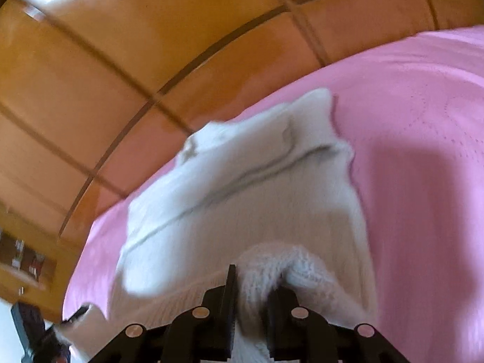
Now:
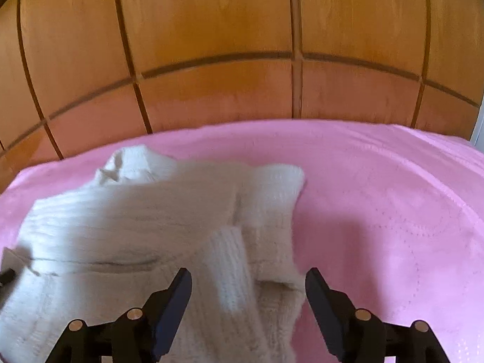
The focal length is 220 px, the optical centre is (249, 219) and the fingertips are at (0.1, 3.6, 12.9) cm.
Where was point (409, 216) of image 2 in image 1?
[479, 133]
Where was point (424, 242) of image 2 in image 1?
out of view
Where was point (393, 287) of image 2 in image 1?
out of view
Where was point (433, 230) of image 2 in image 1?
out of view
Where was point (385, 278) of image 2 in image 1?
[475, 219]
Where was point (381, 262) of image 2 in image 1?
[466, 201]
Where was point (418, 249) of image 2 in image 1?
out of view
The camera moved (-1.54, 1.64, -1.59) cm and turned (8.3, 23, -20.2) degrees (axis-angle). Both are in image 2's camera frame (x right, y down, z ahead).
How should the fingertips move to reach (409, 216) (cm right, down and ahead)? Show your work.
In image 1: (479, 133)
Lens distortion: too large to triangulate
Depth ≈ 22.3 cm
Right of the camera ≈ 20.2 cm
Down from the camera ≈ -0.4 cm
From the fingertips = (right, down, depth) - fingertips = (20.2, -0.4, 22.3) - (0.1, 3.6, 12.9) = (20.1, -4.0, 9.4) cm
Between the fingers? no
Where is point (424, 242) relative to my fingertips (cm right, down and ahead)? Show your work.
In image 1: out of view, so can't triangulate
Depth ≈ 19.3 cm
Right of the camera ≈ 20.3 cm
Down from the camera ≈ 2.6 cm
From the fingertips = (right, down, depth) - fingertips = (20.3, 2.6, 19.3) - (0.1, 3.6, 12.9) = (20.2, -1.0, 6.4) cm
Between the fingers? no
